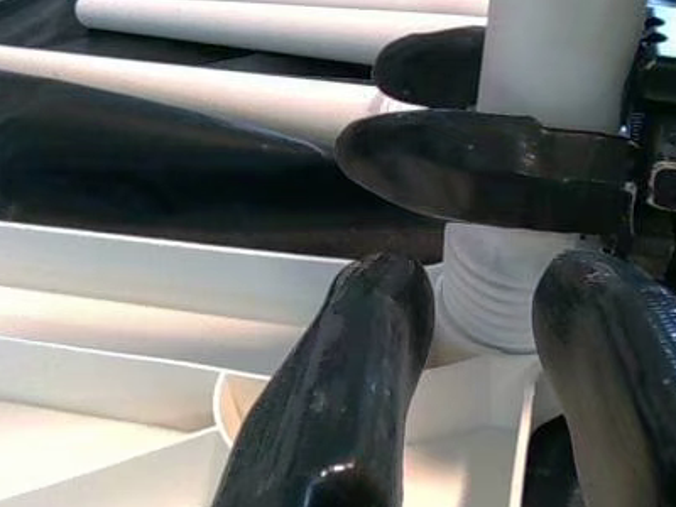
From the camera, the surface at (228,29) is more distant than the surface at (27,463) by 9 in.
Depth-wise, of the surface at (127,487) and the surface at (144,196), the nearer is the surface at (127,487).
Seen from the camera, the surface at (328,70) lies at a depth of 16 in.
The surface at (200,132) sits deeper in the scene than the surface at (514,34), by 7 in.
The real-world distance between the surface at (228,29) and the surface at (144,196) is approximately 7 in.
